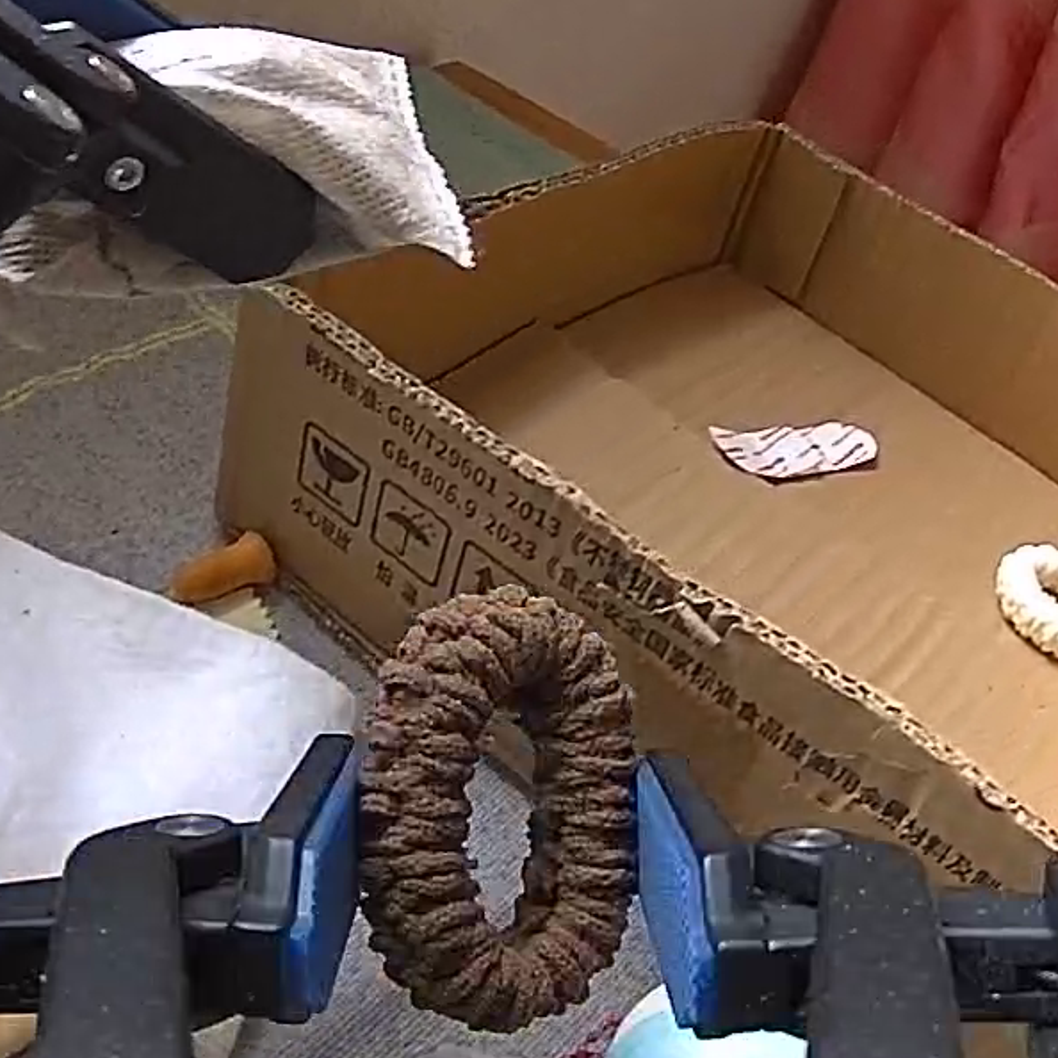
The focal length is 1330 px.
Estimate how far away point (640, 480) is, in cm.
36.6
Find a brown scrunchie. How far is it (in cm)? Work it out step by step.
Location: (481, 656)
Edges: (496, 592), (496, 1030)
Size in pixels = 1030 - 592 = 438 px
Actual size ≈ 4.6 cm
Distance = focal length * actual size / size in pixels = 1330 * 4.6 / 438 = 14.0 cm
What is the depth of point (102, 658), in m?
0.268
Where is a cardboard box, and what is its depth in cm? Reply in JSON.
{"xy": [433, 430], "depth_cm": 27.2}
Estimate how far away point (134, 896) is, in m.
0.087
